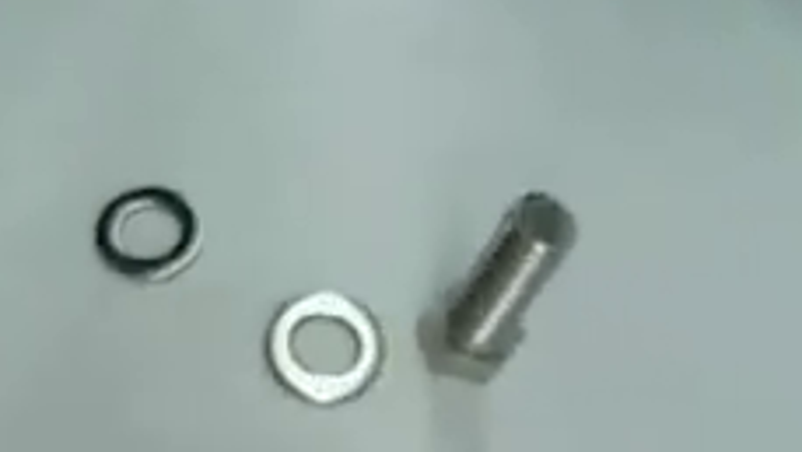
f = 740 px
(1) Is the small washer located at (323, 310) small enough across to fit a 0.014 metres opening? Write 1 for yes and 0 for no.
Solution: 0
